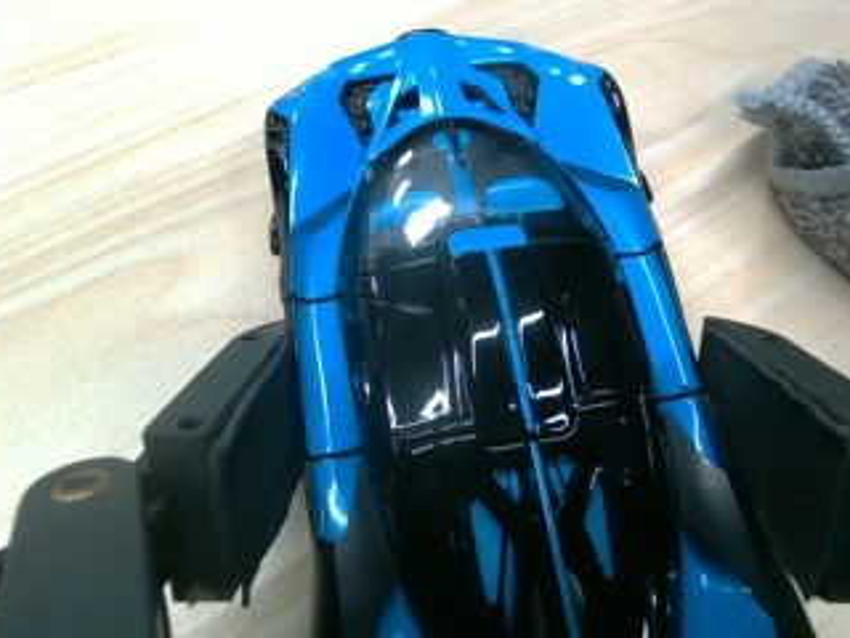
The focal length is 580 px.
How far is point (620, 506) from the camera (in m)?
0.072
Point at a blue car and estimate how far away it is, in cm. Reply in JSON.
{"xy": [508, 416], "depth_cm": 7.5}
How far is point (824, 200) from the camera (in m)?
0.115
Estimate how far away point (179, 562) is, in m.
0.064
